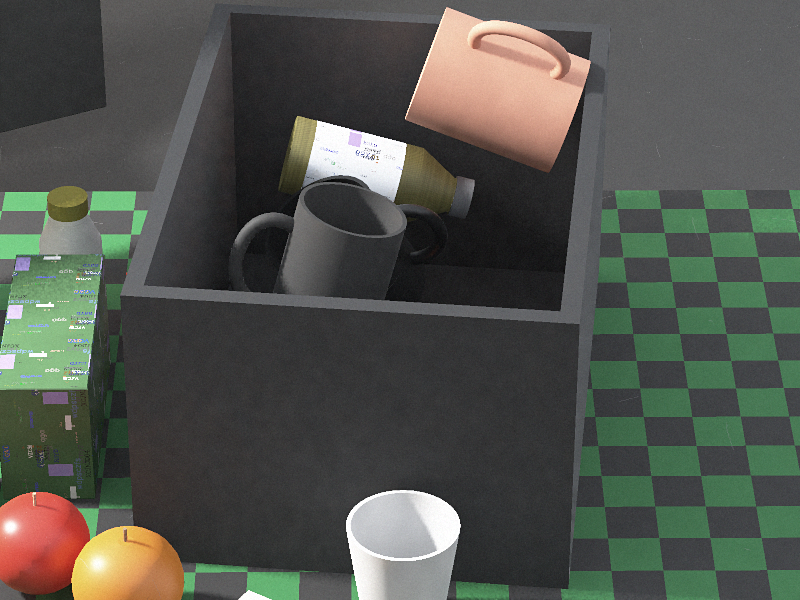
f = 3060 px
[request] Compare the bottle near 372,166 with pixel 152,53: which one is closer to the camera?
[reply] The bottle near 372,166.
[request] Compare pixel 151,177 with the mug near 499,88: which one is closer to the camera?
[reply] The mug near 499,88.
[request] Compare pixel 411,1 with the box near 54,375: which one is closer to the camera?
[reply] The box near 54,375.
[request] Compare pixel 665,142 with pixel 660,525: which one is closer to the camera?
[reply] Pixel 660,525.
[request] Compare pixel 91,550 with pixel 84,58: which one is closer to the camera?
[reply] Pixel 91,550.
[request] If you measured straight from the mug near 499,88 to the bottle near 372,166 with a ruler, what would you get, in m? No need to be exact.
[reply] Around 0.1 m.
